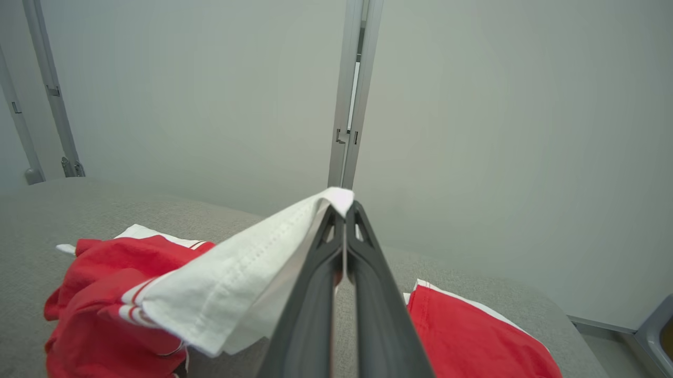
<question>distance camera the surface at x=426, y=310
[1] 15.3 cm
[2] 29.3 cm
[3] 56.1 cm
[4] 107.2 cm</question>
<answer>[2]</answer>
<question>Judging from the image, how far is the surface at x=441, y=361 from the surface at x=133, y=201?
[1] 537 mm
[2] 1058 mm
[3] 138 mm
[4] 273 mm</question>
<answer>[1]</answer>
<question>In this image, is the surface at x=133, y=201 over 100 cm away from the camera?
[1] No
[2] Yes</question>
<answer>[1]</answer>
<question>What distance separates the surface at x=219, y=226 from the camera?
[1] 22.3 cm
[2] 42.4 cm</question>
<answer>[2]</answer>
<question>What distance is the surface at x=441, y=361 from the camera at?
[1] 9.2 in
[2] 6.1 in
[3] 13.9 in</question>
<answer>[1]</answer>
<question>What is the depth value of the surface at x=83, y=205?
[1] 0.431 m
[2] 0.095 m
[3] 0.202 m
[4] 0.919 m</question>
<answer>[1]</answer>
